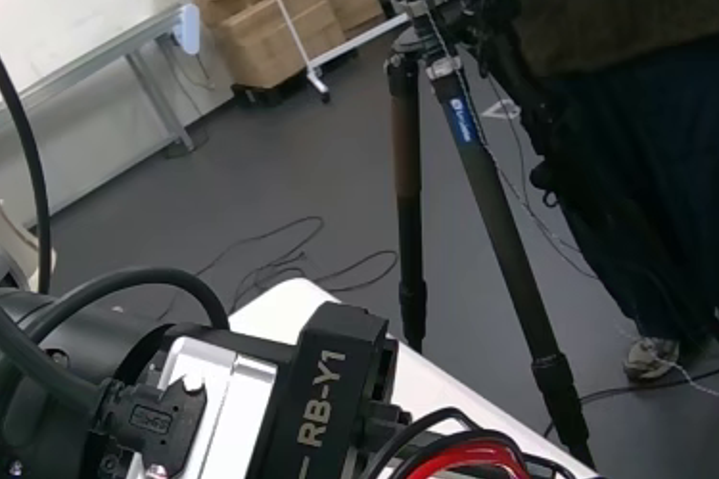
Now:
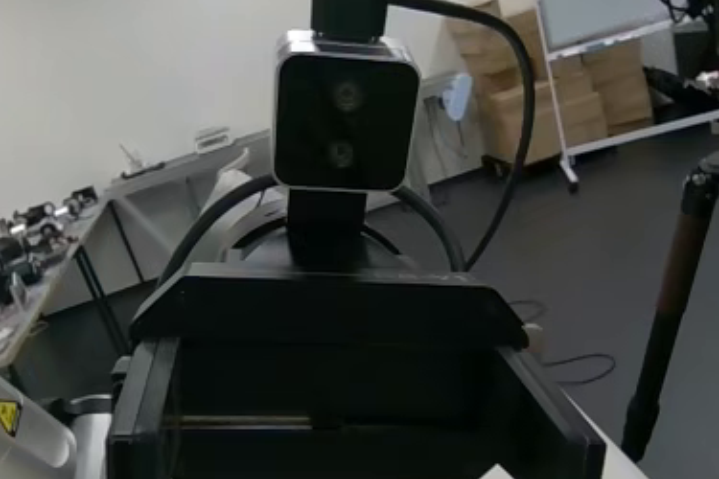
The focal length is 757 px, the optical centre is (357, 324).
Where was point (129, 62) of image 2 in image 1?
out of view
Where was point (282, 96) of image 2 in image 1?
moved
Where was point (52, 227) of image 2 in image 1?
out of view
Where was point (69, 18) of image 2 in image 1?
out of view
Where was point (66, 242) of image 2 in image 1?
out of view
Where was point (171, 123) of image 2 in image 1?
out of view
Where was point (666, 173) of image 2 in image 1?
hidden
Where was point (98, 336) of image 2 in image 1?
out of view
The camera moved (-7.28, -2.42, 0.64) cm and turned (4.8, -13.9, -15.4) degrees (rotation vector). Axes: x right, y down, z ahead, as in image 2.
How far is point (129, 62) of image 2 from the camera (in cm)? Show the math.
Same point in image 1: out of view, so can't triangulate
Depth by eye ≈ 473.6 cm
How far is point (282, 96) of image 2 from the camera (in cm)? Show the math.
Same point in image 1: it moved, so can't triangulate
Depth by eye ≈ 21.4 cm
